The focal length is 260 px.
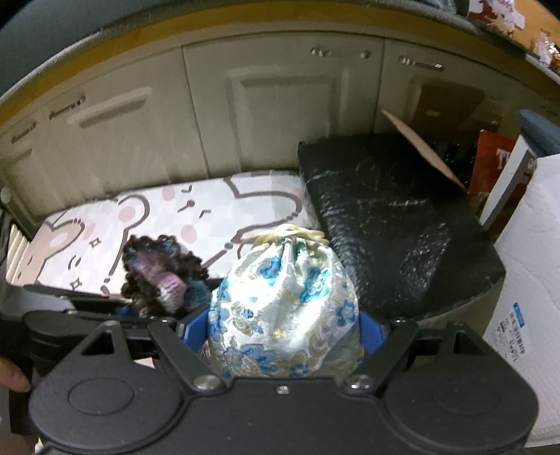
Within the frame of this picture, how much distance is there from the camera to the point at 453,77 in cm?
36.8

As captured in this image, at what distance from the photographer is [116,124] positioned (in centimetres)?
34.7

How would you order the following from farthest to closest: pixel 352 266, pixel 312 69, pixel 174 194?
pixel 174 194
pixel 312 69
pixel 352 266

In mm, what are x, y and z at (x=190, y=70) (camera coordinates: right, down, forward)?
(-149, -278, 321)

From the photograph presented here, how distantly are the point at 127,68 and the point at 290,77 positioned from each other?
10.77 inches

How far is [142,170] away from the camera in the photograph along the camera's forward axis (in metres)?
0.437

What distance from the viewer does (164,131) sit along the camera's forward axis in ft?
1.287

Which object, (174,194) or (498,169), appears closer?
(498,169)

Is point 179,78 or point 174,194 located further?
point 174,194

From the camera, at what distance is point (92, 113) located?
0.312 meters

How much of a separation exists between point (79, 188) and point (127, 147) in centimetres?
16.0

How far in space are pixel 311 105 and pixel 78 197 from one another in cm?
52.1

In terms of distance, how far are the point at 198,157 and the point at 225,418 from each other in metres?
0.482

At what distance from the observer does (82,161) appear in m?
0.372

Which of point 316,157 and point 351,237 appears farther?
point 316,157

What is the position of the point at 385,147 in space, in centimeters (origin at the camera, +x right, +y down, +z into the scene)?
(17.6, -17.3, 40.7)

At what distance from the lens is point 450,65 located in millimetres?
349

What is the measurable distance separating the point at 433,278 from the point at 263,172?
1.222 ft

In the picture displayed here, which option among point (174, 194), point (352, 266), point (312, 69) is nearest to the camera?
point (352, 266)

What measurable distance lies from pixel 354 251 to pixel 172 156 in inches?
14.54

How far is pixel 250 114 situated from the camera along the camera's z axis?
1.357 feet

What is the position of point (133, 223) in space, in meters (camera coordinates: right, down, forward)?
(-0.292, -0.044, 0.437)

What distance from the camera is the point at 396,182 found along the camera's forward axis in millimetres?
354
